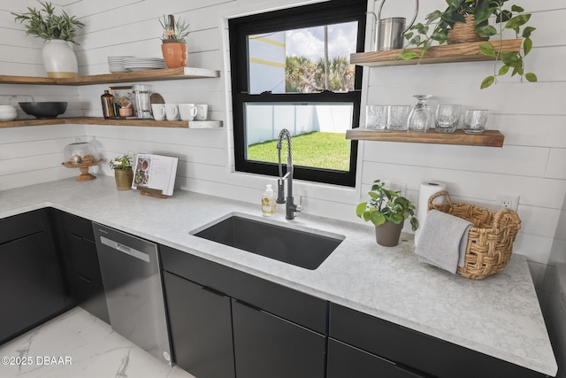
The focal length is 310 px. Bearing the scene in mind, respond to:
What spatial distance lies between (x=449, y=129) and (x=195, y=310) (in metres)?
1.42

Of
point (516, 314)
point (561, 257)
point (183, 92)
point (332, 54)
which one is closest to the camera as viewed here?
point (516, 314)

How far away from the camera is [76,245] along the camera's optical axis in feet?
6.91

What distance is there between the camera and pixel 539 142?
123 cm

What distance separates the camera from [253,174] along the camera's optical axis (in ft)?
6.70

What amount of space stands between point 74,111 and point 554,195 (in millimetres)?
3396

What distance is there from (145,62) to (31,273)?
1588 millimetres

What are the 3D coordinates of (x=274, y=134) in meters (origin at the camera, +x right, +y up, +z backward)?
(-0.06, 0.38, -2.15)

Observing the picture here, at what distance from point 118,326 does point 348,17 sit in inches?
90.3

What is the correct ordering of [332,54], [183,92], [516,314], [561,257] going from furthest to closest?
1. [183,92]
2. [332,54]
3. [561,257]
4. [516,314]

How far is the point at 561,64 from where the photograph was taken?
115cm

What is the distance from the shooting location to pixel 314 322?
118 cm

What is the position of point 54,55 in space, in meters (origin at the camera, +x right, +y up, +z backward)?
(-1.74, 1.02, -2.38)

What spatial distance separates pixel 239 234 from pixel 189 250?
18.9 inches

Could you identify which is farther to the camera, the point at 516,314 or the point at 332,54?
the point at 332,54

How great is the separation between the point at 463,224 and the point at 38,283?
2.58 m

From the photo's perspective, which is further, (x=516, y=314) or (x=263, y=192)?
(x=263, y=192)

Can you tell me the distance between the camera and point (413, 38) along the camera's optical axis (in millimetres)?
1245

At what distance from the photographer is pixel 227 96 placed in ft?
6.50

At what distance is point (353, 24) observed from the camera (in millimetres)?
1599

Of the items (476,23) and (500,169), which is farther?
(500,169)

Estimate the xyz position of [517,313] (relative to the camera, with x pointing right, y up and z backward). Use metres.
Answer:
(0.74, -0.40, -0.99)

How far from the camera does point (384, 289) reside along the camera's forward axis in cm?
112
